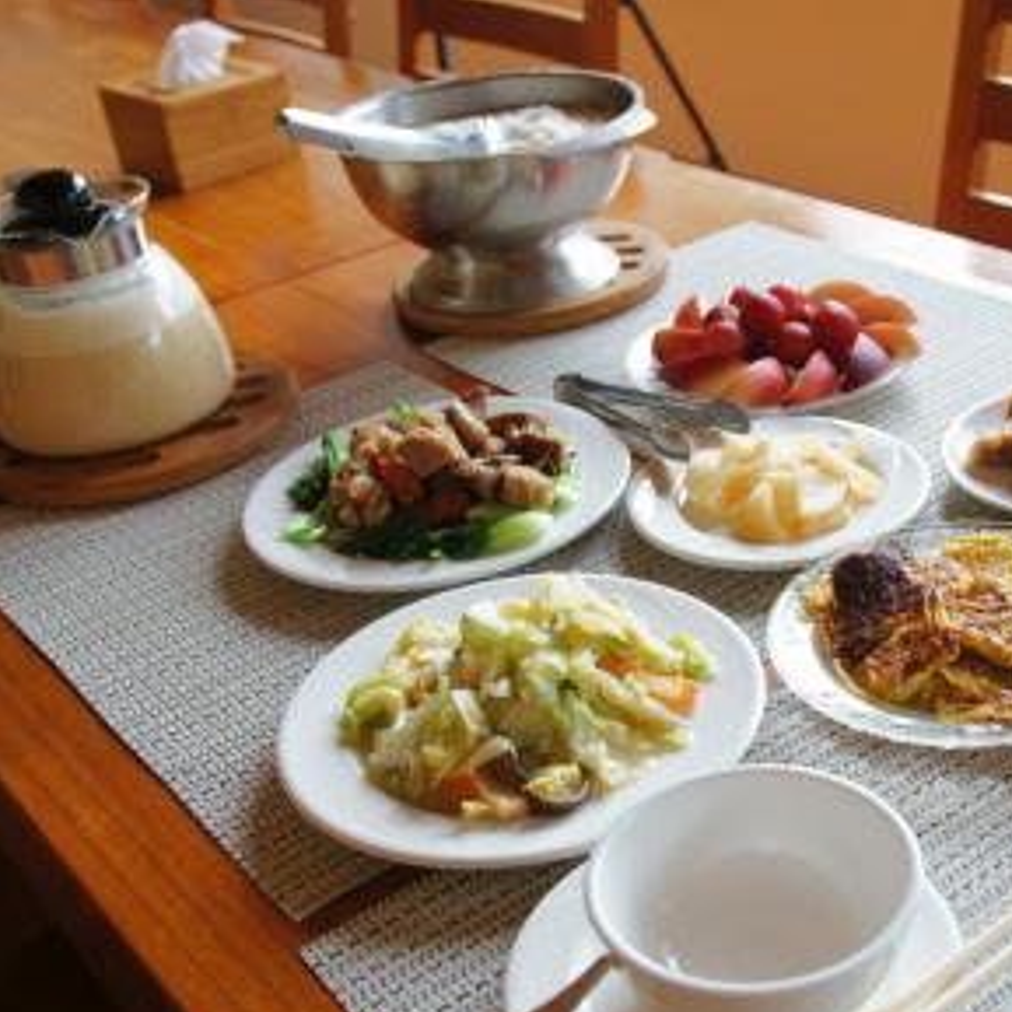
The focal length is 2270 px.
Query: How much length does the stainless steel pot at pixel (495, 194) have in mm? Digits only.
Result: 224
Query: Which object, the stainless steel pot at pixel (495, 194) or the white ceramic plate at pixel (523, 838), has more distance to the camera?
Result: stainless steel pot
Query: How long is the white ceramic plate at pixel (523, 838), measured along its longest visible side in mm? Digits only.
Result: 222
